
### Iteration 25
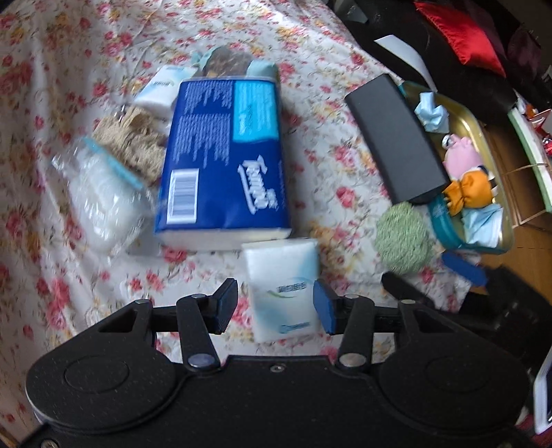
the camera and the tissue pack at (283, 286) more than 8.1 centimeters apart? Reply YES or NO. YES

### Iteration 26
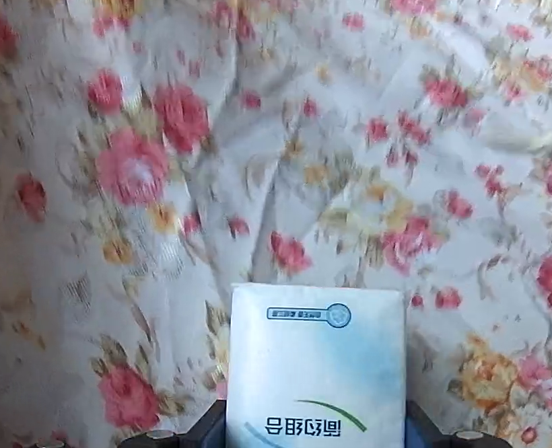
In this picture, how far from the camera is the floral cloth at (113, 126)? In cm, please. 17.4
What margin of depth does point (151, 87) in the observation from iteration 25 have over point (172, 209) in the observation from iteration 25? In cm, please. 6.9
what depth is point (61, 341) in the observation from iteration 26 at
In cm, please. 14.6
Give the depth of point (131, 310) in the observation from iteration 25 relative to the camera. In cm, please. 8.1
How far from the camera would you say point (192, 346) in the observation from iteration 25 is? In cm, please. 6.5
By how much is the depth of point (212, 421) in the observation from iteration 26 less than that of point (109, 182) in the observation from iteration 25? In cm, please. 4.5
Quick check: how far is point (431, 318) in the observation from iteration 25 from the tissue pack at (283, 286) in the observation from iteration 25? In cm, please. 9.4
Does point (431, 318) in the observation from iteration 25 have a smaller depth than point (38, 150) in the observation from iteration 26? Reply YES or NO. YES
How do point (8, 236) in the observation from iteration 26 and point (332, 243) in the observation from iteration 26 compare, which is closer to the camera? point (8, 236) in the observation from iteration 26
